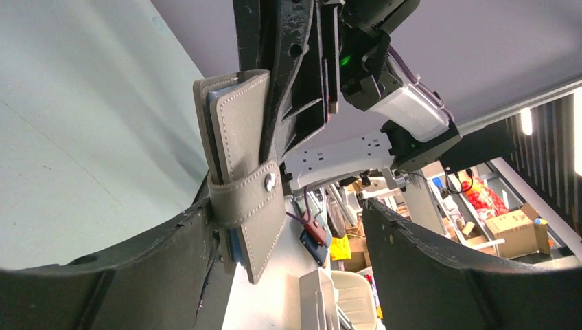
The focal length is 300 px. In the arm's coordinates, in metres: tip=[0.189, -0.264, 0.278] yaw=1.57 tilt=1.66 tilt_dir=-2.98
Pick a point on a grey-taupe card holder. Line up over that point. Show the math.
Grey-taupe card holder: pixel (245, 188)
Going straight down, the gripper lands at: (268, 211)
Offset right in the image ≈ -0.022 m
Offset up in the image ≈ -0.004 m
Image right, in the arm's axes = (cos(yaw), sin(yaw)) = (cos(1.57), sin(1.57)) = (0.001, 1.000)
Image up, in the arm's axes = (-sin(yaw), cos(yaw)) = (-1.000, 0.001)
Move = offset right * image right + offset up * image up = -0.022 * (0.001, 1.000) + (-0.004) * (-1.000, 0.001) = (0.004, -0.022) m
New position = tip + move = (0.189, -0.264) + (0.004, -0.022) = (0.193, -0.286) m
Length of the move = sqrt(0.004^2 + (-0.022)^2) = 0.022 m
Lined up already (within 0.02 m)? 0.022 >= 0.02, so no
